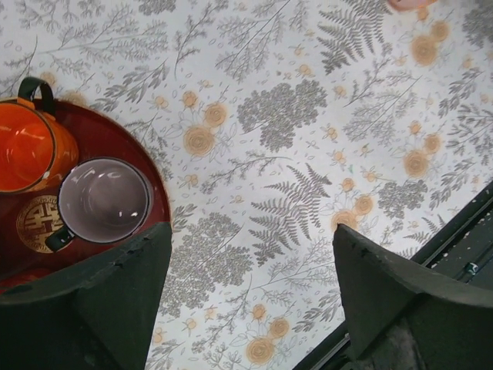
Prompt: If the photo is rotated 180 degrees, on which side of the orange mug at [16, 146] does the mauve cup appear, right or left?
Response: Left

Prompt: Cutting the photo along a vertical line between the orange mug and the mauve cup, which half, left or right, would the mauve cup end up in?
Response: Right

